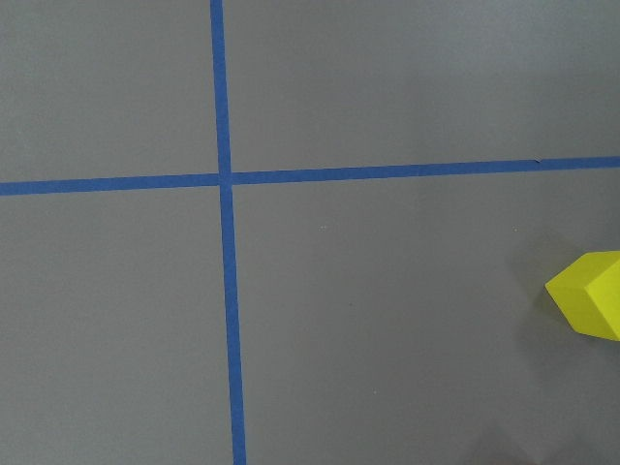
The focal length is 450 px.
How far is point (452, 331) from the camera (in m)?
0.37
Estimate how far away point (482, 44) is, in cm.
39.1
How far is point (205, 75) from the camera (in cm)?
36.7
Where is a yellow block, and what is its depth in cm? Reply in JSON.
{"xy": [584, 291], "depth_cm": 33.3}
